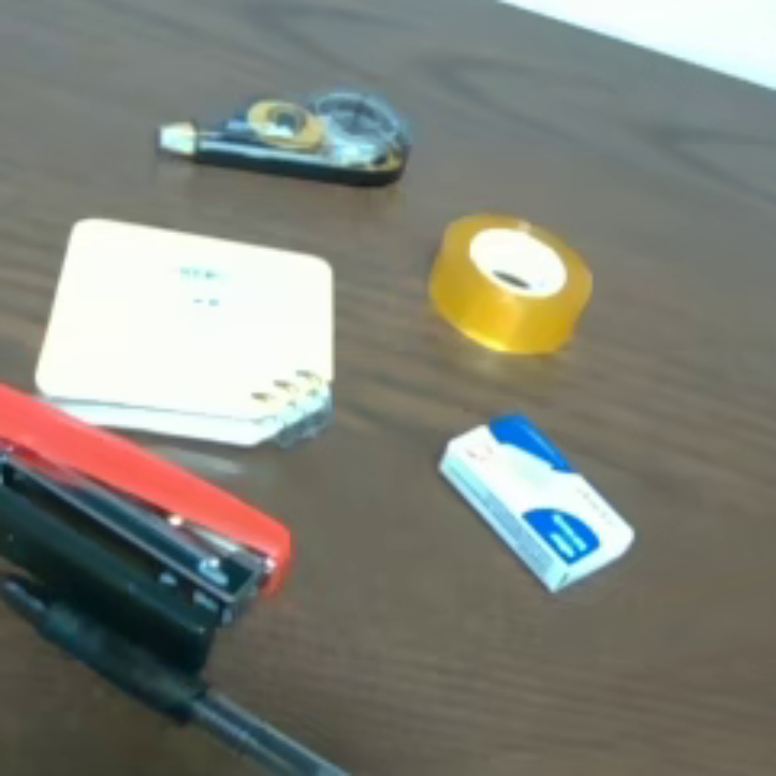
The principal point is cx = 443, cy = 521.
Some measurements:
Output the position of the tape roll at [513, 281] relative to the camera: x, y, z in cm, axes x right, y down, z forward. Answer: (2.3, -8.1, 35.8)
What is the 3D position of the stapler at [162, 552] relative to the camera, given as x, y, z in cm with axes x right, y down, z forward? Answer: (-6.6, 0.8, 24.3)
